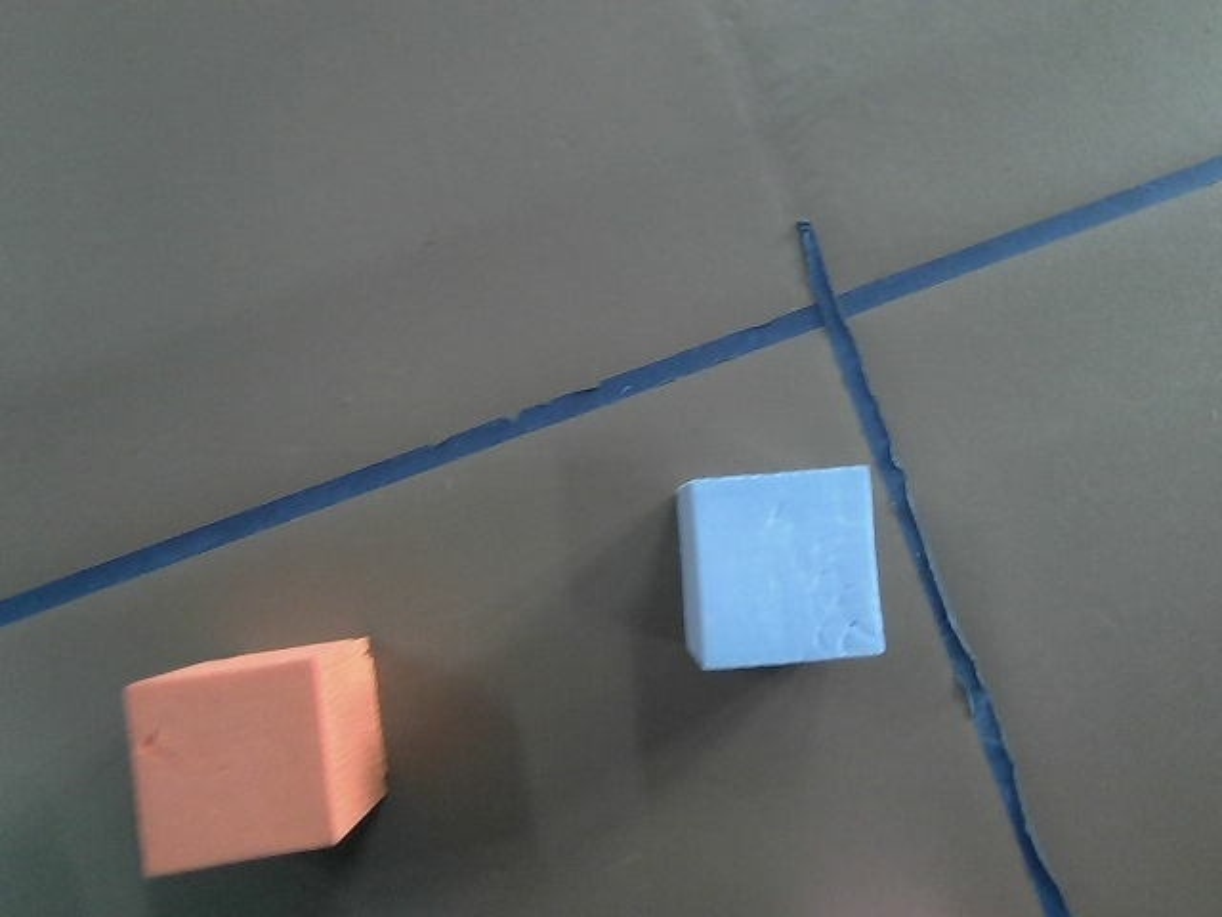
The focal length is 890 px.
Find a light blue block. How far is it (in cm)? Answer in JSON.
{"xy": [774, 545], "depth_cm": 28.9}
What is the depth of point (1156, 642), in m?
0.347
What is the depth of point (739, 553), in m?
0.289
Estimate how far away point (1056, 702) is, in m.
0.346
